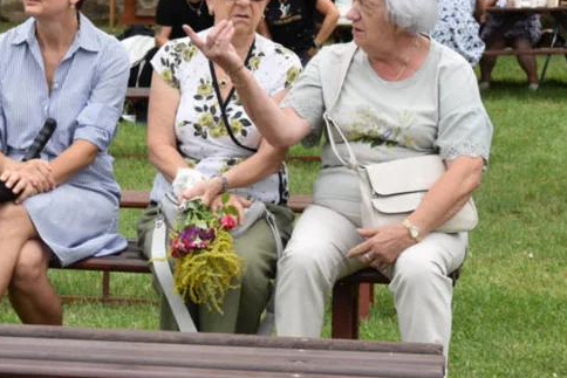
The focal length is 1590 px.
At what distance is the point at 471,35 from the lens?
13.2 metres

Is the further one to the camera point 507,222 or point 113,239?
point 507,222

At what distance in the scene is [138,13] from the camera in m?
19.4

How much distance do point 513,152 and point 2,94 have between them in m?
5.99

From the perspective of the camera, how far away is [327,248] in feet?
16.3

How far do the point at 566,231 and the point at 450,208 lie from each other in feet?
11.2

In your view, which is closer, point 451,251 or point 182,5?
point 451,251

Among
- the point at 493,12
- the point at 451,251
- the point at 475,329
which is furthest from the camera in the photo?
the point at 493,12

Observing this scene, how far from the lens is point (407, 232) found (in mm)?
4955

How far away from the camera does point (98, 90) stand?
5450 mm

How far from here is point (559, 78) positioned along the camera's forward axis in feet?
50.5

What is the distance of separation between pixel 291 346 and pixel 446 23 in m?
9.42

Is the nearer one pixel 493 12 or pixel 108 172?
pixel 108 172

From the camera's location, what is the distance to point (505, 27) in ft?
48.8

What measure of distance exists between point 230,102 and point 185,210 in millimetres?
557

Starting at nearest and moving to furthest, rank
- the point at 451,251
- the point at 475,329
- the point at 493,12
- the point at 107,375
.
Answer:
1. the point at 107,375
2. the point at 451,251
3. the point at 475,329
4. the point at 493,12

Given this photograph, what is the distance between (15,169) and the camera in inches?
206

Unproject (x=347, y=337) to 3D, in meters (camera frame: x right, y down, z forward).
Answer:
(0.21, 0.49, 5.27)

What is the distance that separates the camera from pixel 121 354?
152 inches

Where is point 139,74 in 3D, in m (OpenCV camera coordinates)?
(-0.97, -0.78, 10.72)

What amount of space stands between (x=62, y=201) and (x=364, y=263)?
1.03 meters

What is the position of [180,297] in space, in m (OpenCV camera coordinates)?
(-0.33, 0.35, 5.11)

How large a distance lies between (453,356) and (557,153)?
5323 millimetres
